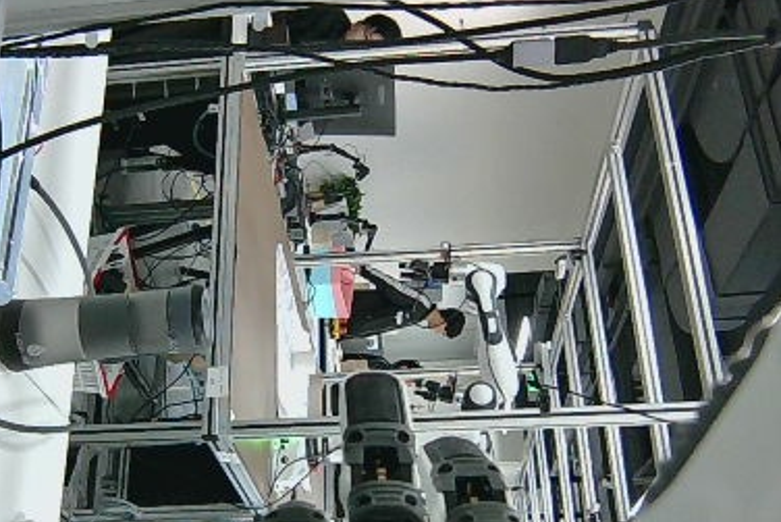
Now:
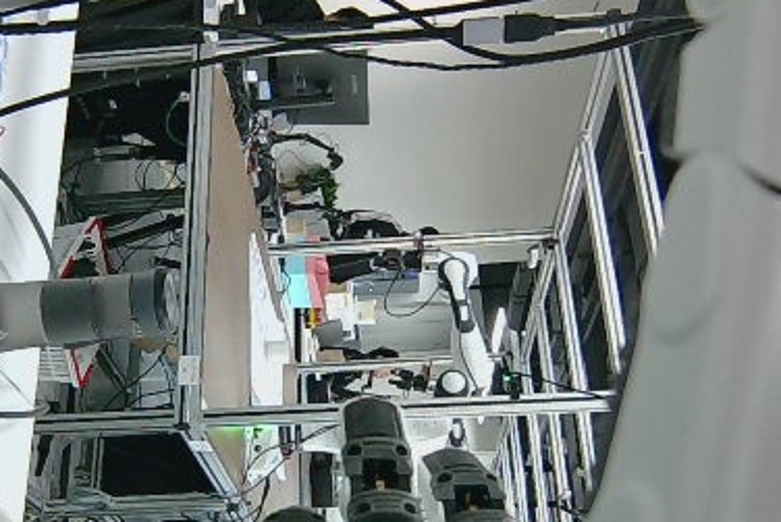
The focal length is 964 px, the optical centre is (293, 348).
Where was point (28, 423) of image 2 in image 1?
[62, 437]
